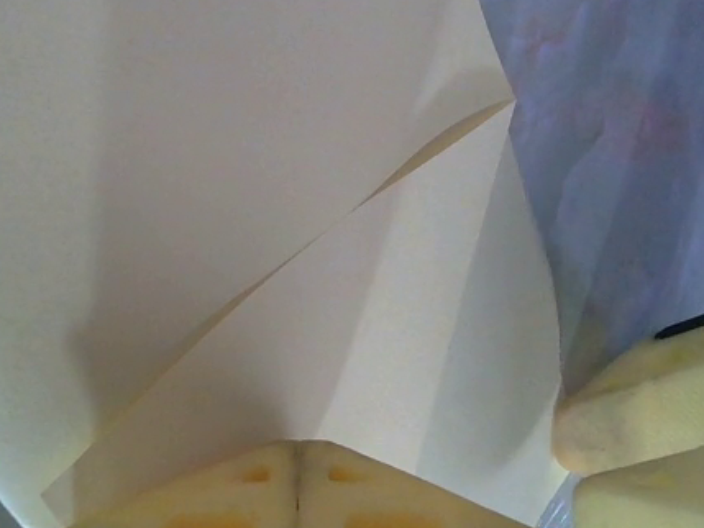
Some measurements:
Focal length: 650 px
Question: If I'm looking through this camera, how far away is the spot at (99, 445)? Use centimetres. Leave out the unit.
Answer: 7.5

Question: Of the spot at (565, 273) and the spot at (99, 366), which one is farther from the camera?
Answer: spot at (565, 273)

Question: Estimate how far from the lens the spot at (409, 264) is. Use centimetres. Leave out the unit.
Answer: 10.9

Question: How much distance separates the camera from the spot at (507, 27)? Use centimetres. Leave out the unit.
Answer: 11.7

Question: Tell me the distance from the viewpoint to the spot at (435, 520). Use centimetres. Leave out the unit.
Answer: 7.2

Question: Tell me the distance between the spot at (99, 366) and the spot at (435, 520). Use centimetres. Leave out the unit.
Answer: 4.1

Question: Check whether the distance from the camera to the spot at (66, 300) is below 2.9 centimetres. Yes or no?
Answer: No.

